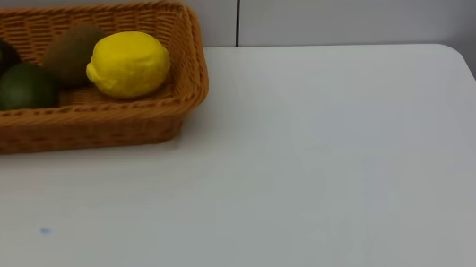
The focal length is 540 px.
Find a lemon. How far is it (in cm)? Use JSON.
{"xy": [129, 65], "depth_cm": 54.0}
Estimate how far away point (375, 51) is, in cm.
66.8
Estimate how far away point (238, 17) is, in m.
0.639
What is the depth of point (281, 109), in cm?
59.2
